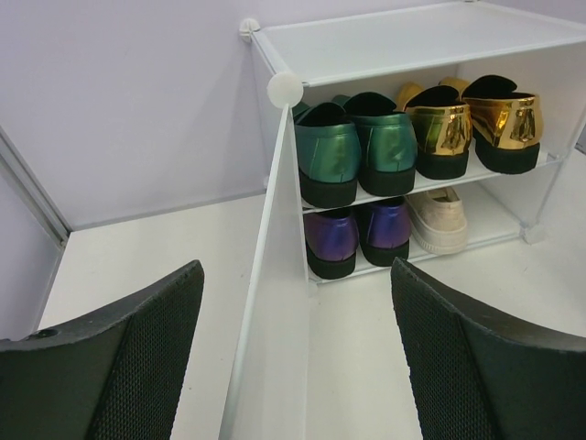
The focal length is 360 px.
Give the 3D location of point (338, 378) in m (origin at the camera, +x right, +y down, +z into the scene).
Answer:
(0.052, 0.202, 0.462)

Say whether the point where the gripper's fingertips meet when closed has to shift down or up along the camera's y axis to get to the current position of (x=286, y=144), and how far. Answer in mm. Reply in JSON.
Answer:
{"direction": "up", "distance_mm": 84}

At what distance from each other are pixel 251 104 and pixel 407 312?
603 mm

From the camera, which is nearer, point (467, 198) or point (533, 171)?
point (533, 171)

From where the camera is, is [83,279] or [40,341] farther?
[83,279]

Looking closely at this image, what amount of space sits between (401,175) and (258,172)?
1.185ft

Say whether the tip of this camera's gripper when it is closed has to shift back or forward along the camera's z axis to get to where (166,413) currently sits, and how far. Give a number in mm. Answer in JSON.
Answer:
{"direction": "back", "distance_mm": 41}

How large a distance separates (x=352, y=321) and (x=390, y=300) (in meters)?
0.069

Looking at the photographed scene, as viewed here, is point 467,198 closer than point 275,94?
No

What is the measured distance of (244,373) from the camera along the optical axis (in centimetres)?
14.2

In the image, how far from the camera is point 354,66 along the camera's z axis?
39.5 centimetres

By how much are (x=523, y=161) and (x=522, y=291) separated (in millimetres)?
196

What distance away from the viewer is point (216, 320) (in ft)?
1.766

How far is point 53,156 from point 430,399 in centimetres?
72.9

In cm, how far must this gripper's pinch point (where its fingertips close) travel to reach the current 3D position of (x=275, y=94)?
24.9

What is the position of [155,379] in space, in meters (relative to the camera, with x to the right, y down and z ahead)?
(-0.040, 0.044, 0.100)

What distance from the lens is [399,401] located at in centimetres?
43.6

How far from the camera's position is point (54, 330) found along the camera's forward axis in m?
0.080

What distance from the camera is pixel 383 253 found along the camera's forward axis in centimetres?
55.6

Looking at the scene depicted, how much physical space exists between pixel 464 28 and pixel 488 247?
0.342m

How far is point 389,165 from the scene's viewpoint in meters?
0.459

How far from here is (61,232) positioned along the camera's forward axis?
2.334ft

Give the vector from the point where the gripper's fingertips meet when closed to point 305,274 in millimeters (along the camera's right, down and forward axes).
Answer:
(12, 54, 345)

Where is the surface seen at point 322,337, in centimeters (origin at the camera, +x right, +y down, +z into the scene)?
(3.5, 16.3, 50.5)

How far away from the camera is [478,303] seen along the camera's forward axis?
0.094m

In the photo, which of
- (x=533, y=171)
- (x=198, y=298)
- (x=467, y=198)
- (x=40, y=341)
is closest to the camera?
(x=40, y=341)

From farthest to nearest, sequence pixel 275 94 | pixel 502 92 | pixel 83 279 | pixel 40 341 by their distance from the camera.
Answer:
1. pixel 83 279
2. pixel 502 92
3. pixel 275 94
4. pixel 40 341
